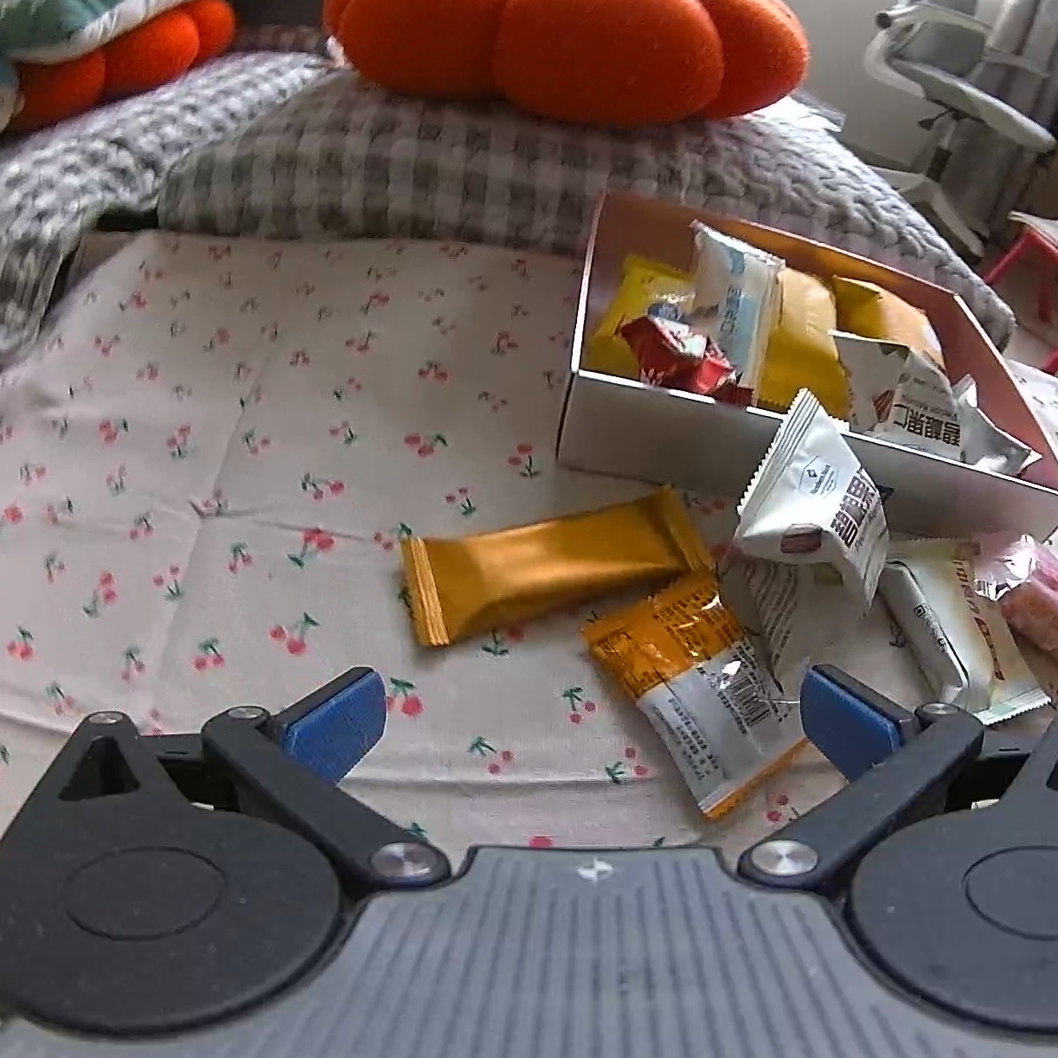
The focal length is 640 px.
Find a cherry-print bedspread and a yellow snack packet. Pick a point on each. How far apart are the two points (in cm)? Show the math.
Cherry-print bedspread: at (163, 521), depth ≈ 21.0 cm
Yellow snack packet: at (494, 580), depth ≈ 21.2 cm
Difference in the image plane ≈ 13.6 cm
Depth difference = 21.2 - 21.0 = 0.2 cm
Distance = √(difference in the image plane² + depth difference²) = √(13.6² + 0.2²) = 13.6 cm
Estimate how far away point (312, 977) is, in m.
0.041
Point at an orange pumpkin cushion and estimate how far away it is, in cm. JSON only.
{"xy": [595, 28], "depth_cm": 28.7}
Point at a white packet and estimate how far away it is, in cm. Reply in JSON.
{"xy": [811, 505], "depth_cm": 19.3}
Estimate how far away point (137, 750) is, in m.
0.072
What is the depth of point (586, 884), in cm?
5.7
